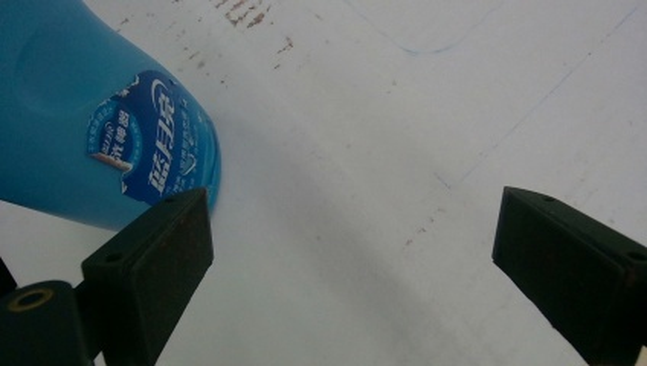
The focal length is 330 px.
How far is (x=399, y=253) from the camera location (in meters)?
0.207

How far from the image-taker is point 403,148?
224 mm

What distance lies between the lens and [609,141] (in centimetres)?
21.8

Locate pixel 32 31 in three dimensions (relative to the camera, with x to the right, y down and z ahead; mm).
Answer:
(-85, -44, 96)

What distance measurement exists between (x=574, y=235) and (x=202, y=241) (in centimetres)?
8.8

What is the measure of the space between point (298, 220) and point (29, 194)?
0.442ft

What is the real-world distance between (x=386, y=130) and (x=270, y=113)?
8.2cm

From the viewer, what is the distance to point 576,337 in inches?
2.78

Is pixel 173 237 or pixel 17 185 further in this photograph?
pixel 17 185

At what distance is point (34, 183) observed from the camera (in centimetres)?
10.7

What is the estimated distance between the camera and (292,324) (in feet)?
0.654

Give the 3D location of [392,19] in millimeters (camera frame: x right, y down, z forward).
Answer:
(53, -123, 249)

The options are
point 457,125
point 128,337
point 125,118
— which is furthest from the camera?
point 457,125

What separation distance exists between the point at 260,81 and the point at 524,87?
186 millimetres

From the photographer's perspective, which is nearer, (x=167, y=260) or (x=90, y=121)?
(x=167, y=260)

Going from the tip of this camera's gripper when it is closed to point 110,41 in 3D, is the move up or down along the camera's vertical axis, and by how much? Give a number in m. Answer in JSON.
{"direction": "up", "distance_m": 0.062}

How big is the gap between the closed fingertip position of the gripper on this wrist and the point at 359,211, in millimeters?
104

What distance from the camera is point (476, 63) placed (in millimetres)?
237

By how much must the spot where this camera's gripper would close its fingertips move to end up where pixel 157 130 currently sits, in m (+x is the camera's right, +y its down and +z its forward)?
(-0.082, -0.030, 0.035)

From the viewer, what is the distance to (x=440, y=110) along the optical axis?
0.229 metres

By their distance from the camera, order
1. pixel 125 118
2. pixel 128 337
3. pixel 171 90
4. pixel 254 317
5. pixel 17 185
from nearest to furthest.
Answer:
pixel 128 337
pixel 17 185
pixel 125 118
pixel 171 90
pixel 254 317

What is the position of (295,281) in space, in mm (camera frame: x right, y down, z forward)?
(-17, 61, 205)

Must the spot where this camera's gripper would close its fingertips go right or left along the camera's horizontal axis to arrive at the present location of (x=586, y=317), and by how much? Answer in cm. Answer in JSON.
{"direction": "right", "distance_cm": 4.5}

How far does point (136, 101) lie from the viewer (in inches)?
5.25

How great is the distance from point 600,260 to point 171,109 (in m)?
0.169

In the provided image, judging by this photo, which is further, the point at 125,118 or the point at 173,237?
the point at 125,118

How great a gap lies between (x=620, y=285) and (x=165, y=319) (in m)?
0.089
